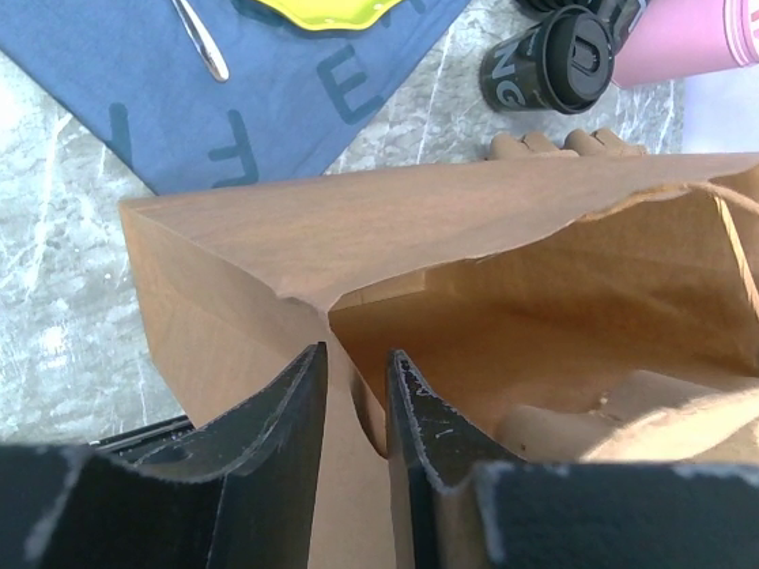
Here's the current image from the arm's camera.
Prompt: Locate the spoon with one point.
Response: <195, 25>

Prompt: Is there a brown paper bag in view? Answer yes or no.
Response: yes

